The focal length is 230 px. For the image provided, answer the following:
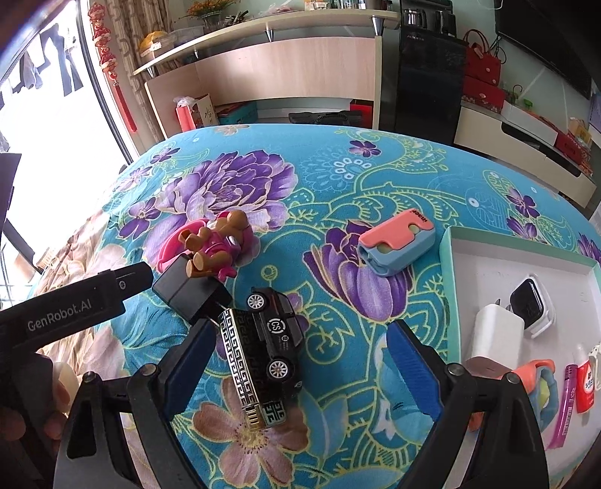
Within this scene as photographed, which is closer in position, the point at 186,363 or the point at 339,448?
the point at 186,363

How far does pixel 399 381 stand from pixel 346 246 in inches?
4.64

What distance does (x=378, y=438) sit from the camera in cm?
10.4

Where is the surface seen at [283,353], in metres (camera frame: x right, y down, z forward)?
(-0.009, 0.052, 0.120)

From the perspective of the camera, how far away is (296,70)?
101.4 centimetres

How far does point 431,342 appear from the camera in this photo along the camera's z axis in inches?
5.40

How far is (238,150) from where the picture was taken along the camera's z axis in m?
0.32

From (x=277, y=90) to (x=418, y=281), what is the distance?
4.855 ft

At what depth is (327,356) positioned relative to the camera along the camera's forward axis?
0.468ft

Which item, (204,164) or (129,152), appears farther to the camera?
(129,152)

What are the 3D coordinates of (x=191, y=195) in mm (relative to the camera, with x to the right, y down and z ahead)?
(-138, -80, 263)

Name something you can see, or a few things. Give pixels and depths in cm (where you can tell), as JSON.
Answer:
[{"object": "floral blanket", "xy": [338, 180], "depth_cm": 24.4}, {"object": "white band", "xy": [531, 306]}]

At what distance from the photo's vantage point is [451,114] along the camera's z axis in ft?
2.58

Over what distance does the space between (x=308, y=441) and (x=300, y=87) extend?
1.52 m

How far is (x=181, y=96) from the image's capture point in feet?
3.46

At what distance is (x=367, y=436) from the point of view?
105mm

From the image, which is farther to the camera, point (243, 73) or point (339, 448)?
point (243, 73)

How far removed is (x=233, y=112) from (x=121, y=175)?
3.935 ft
